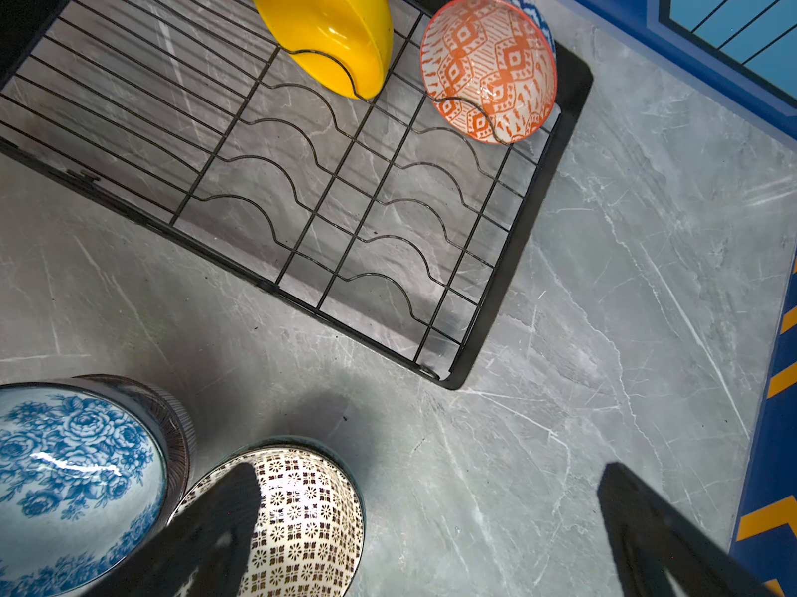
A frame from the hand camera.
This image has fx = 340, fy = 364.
| the plain yellow bowl at (338, 28) horizontal side vs hand | left |
| the blue-and-white bowl at (69, 483) forward separation from the fingertips along the approach axis (cm) | 8.6 |
| the blue-and-white bowl at (69, 483) left or right of hand | left |
| up/down move to align with the blue-and-white bowl at (69, 483) (tool frame) (cm) | down: 12.2 |
| vertical error from the gripper axis to the plain yellow bowl at (338, 28), wrist view (cm) | up: 14.4 |
| the plain yellow bowl at (338, 28) depth estimate (cm) | 28.6 |
